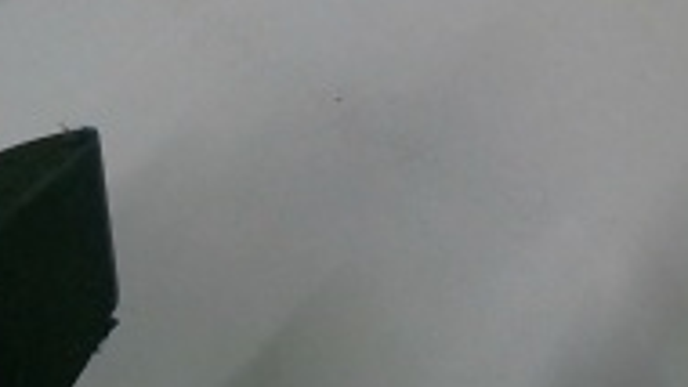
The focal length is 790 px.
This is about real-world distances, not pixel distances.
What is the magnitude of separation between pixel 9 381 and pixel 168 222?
0.064 meters

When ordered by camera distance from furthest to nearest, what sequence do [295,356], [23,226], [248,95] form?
[248,95]
[295,356]
[23,226]

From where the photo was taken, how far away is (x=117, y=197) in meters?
0.139

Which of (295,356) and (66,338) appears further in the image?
(295,356)

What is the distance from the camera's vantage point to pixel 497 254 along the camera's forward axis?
0.441ft

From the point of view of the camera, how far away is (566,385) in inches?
4.86

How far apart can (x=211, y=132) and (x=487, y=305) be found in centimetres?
5.8

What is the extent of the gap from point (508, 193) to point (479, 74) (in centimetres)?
2.7

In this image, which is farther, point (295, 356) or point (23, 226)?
point (295, 356)

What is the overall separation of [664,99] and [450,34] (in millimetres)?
45

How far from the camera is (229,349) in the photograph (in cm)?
12.5

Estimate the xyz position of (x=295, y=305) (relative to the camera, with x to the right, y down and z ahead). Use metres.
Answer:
(-0.007, 0.017, 0.129)

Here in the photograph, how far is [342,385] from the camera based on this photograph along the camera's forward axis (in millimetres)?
123

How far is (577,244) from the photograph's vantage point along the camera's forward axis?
136 millimetres

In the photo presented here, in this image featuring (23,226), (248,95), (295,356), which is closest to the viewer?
(23,226)

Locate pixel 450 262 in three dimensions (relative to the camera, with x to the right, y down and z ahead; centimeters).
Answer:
(1.8, 1.1, 13.4)

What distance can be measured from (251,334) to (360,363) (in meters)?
0.017

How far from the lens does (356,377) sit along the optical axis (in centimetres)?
12.4

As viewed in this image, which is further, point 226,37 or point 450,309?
point 226,37

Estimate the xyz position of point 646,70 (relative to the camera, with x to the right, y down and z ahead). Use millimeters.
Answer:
(62, -25, 155)

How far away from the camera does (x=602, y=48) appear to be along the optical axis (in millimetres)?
158

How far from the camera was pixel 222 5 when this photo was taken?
0.162 metres
